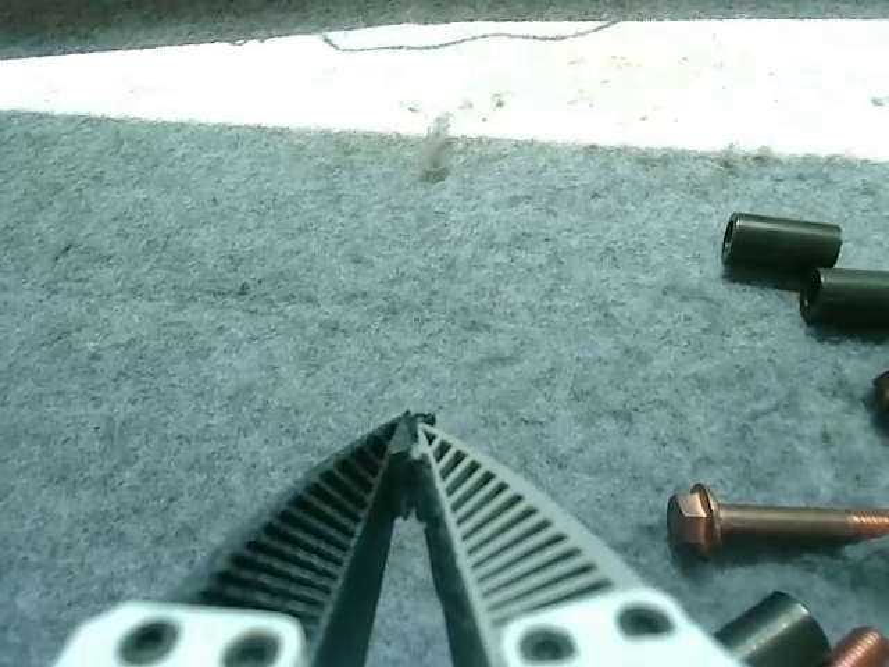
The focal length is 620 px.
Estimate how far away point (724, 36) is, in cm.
29.8
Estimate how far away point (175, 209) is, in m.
0.278
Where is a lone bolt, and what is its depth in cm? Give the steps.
Position in the image: (763, 521)
Endpoints: (667, 515), (858, 540)
Apparent size = sqrt((858 - 667)^2 + (540 - 515)^2) = 193 px
Real size ≈ 5.2 cm
Depth = focal length * real size / apparent size = 620 * 5.2 / 193 = 16.7 cm
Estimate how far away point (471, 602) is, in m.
0.085
